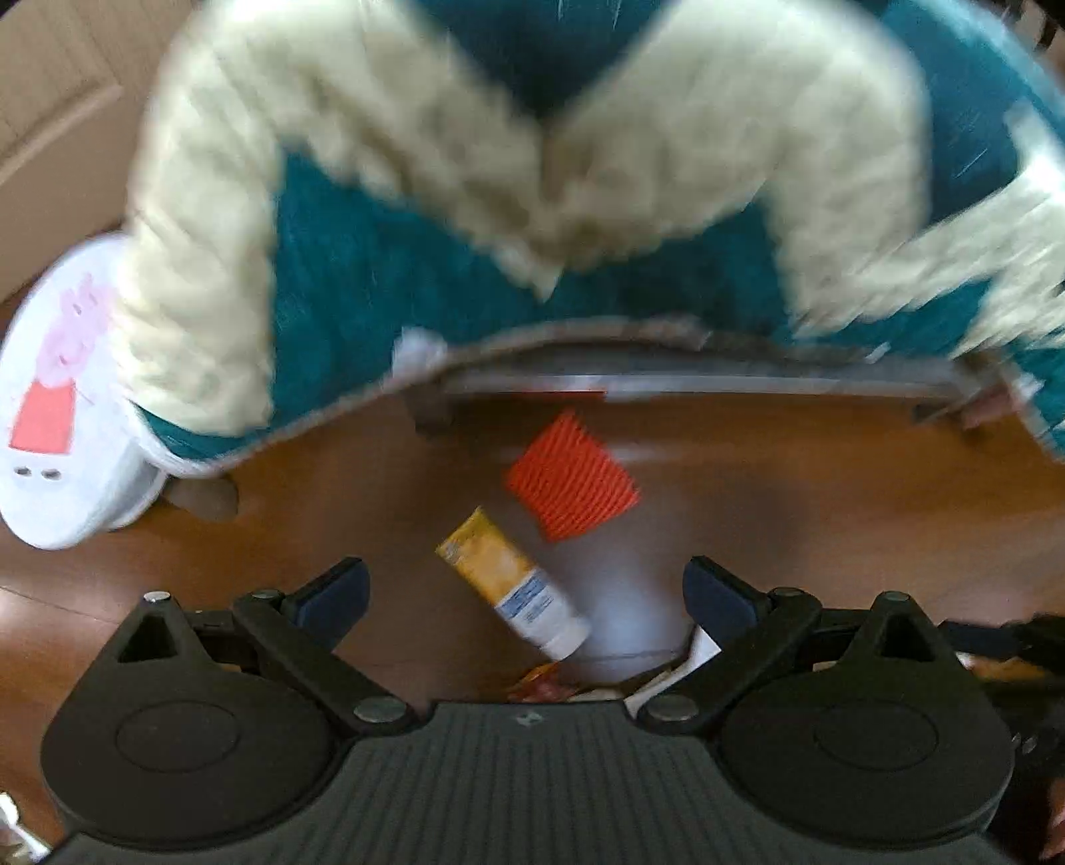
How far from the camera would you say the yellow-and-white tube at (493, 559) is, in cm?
~38.5 cm.
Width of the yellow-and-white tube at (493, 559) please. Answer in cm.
~4.9 cm.
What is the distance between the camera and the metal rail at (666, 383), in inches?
~14.6 in.
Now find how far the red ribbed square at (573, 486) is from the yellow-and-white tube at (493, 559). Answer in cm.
~10.1 cm.
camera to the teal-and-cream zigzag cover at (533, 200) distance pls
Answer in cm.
~15.0 cm.
